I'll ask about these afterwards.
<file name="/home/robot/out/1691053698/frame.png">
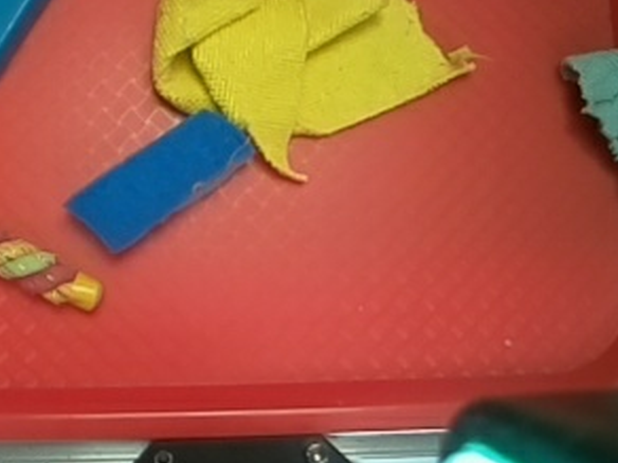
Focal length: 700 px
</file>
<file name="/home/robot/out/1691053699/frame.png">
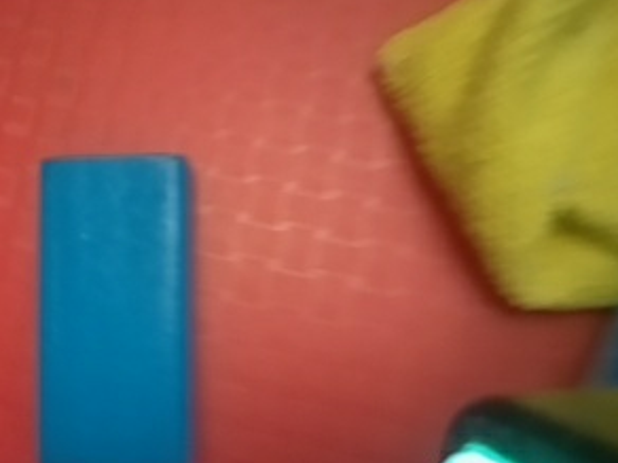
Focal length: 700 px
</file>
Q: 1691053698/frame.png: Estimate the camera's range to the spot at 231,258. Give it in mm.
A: Approximately 283 millimetres.
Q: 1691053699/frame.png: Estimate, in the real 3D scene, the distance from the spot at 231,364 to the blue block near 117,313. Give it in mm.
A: Somewhere around 27 millimetres.
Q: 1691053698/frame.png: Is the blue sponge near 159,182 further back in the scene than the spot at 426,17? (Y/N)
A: N
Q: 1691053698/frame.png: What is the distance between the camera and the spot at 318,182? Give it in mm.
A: It's about 294 millimetres away.
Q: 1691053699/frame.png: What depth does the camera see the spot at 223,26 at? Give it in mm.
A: Estimated at 152 millimetres.
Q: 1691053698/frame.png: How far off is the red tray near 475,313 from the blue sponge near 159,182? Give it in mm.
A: Looks like 141 millimetres.
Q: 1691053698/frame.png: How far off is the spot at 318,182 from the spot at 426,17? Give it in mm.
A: About 87 millimetres, straight-line.
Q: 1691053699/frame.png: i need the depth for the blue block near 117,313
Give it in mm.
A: Its depth is about 130 millimetres.
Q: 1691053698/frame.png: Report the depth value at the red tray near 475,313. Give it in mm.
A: Looks like 302 millimetres.
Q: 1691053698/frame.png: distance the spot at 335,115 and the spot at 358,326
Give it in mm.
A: 87 millimetres
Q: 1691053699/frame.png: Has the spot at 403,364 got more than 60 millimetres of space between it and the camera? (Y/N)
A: Y
